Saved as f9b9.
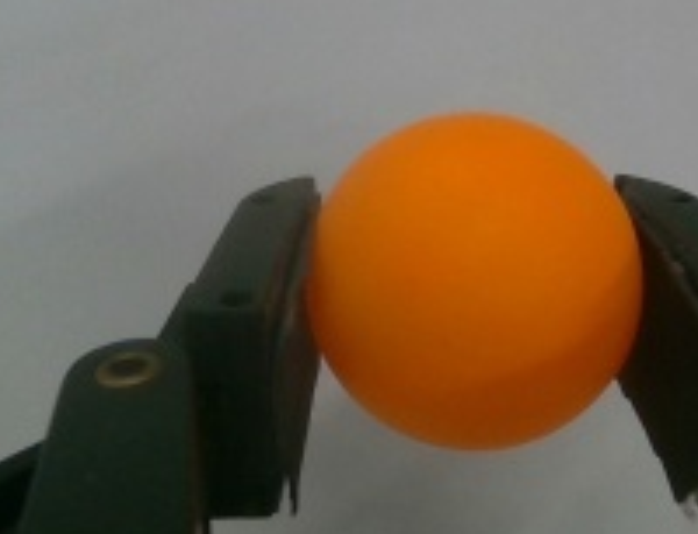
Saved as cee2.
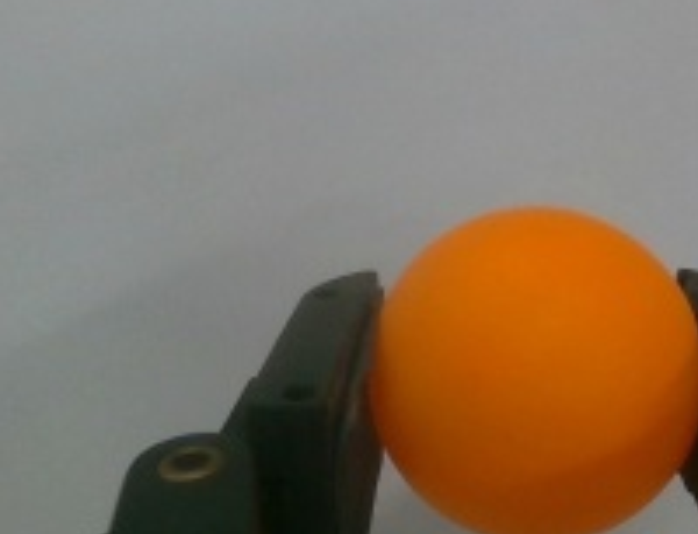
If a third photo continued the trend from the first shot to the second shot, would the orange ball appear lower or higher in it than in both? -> Lower
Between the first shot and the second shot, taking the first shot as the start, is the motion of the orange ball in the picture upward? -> No
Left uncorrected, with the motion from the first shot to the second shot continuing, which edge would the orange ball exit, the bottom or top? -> Bottom
